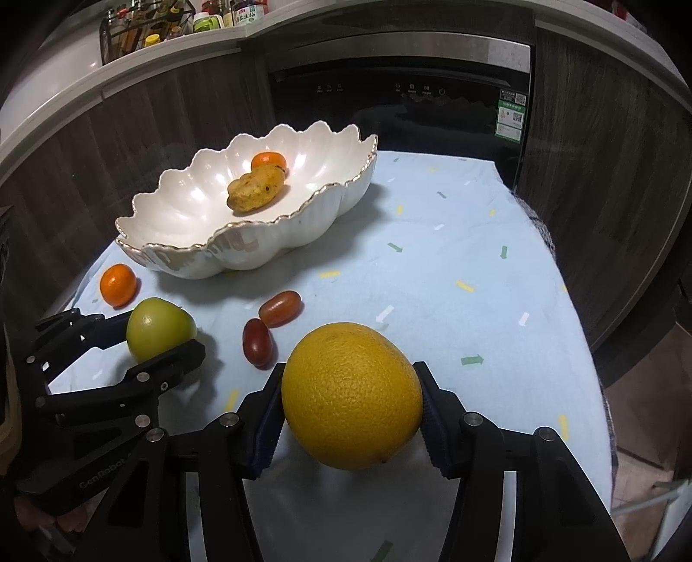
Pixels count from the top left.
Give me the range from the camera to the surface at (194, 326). 14.4 cm
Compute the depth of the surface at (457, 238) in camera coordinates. 21.4 cm
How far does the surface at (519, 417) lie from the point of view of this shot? 11.1 cm
